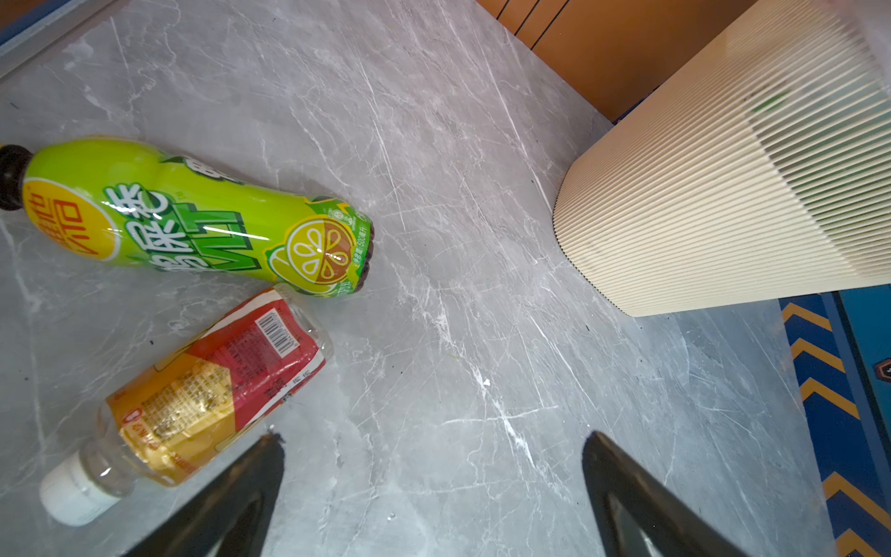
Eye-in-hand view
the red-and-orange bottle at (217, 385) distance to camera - 15.9 cm
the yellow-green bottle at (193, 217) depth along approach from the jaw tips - 10.7 cm
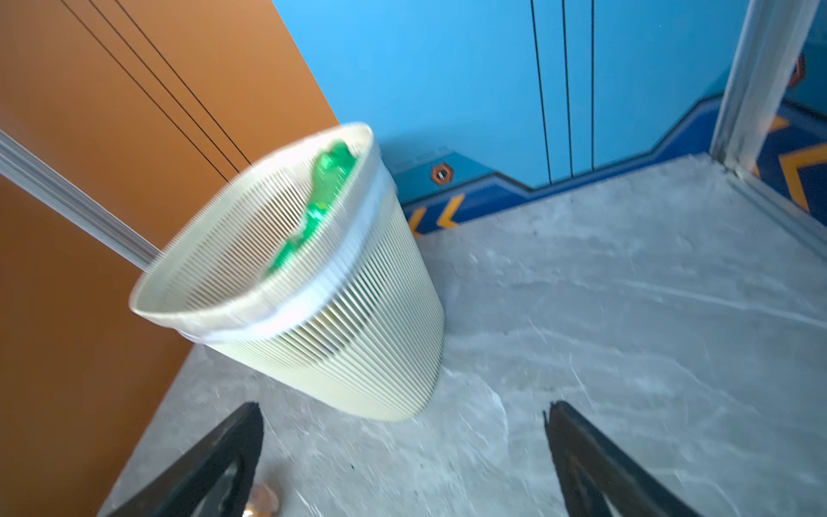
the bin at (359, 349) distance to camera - 27.6 cm
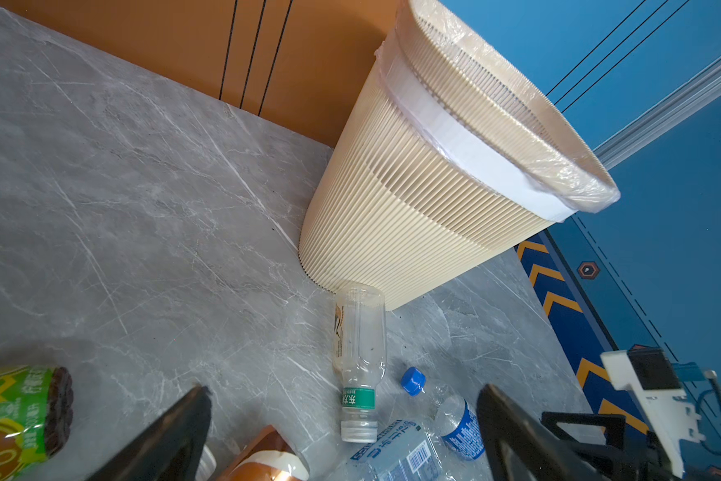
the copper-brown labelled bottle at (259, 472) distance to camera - 21.9 cm
